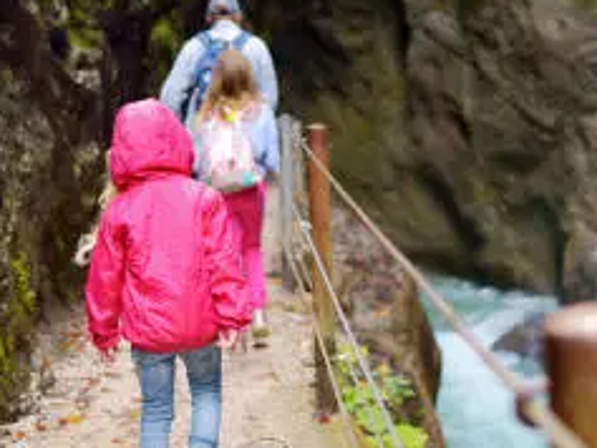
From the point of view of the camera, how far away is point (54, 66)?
690cm

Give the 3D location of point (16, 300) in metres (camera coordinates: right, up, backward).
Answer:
(-1.62, -0.44, -5.93)

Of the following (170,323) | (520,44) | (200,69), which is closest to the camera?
(170,323)

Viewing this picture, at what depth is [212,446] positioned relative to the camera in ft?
14.4

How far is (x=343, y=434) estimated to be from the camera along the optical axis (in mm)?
5304

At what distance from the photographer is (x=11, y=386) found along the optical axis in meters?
5.61

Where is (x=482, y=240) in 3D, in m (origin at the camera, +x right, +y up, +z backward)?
(3.13, -0.28, -16.43)

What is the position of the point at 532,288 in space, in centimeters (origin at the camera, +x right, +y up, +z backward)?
(383, -105, -1578)

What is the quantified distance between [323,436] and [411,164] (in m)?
12.4

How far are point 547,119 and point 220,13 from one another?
10861 mm

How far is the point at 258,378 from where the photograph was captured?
6.15 meters

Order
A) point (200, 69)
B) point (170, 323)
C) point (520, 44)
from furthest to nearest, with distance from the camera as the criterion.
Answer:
point (520, 44), point (200, 69), point (170, 323)

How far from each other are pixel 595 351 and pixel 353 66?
16.9 m

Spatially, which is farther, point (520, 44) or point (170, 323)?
point (520, 44)

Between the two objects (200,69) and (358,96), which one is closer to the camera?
(200,69)

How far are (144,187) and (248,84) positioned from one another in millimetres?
1530

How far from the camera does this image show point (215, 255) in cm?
408

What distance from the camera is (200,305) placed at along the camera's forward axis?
4.05 metres

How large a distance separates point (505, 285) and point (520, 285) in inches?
12.4

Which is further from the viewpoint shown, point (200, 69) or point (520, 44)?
point (520, 44)

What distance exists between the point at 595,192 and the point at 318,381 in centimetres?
1047

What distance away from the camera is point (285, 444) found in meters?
5.28

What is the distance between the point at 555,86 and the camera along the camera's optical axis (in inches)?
624
